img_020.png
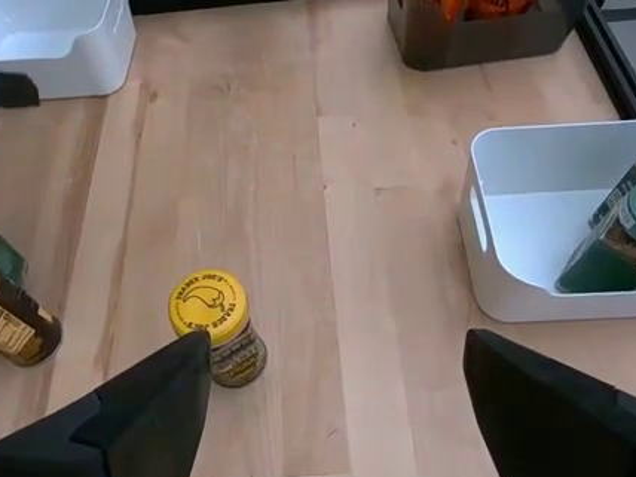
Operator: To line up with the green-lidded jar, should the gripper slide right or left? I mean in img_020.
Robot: right
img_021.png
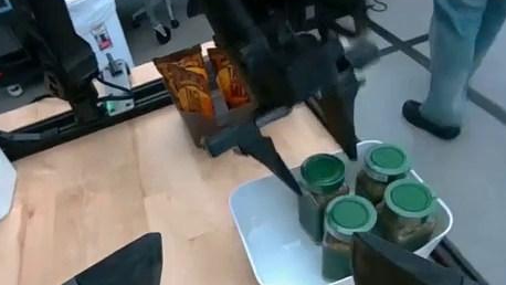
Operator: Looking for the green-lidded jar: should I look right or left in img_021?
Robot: right
